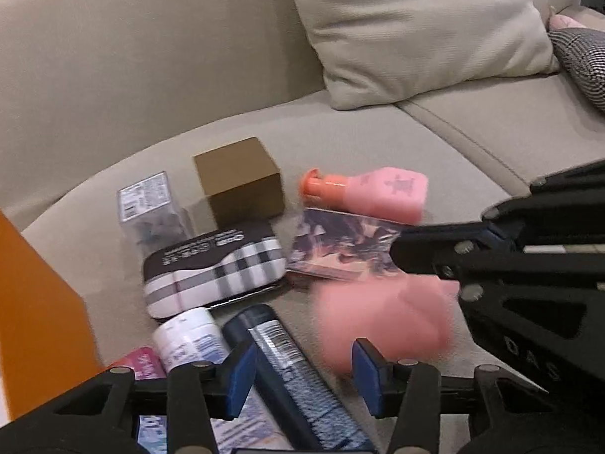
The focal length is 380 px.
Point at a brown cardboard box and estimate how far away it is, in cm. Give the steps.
Pixel: (240, 176)
Endpoints: (205, 195), (278, 171)
Span in the image = √((278 − 205)² + (195 − 171)²) = 77 px
True span ≈ 5.5 cm
Depth = focal length × true span / span in the image = 380 × 5.5 / 77 = 27.1 cm
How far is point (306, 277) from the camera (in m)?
0.23
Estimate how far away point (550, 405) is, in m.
0.07
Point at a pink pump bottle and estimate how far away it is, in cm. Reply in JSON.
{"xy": [392, 194], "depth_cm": 24.7}
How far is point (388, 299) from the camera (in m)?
0.18
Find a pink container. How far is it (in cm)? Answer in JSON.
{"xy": [403, 314], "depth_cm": 18.1}
